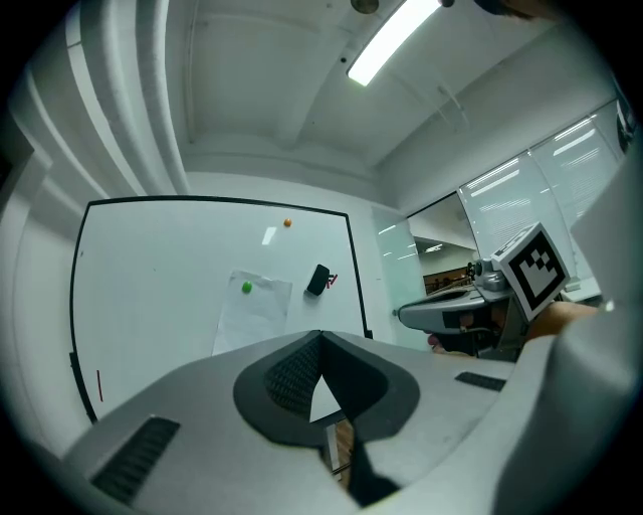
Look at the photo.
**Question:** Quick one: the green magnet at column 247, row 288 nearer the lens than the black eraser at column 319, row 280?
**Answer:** yes

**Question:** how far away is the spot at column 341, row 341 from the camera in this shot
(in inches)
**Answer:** about 3.5 in

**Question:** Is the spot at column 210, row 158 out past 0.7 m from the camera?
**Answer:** yes

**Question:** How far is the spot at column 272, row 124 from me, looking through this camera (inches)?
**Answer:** about 59.1 in

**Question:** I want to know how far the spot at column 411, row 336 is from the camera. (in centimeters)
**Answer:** about 179.7 cm

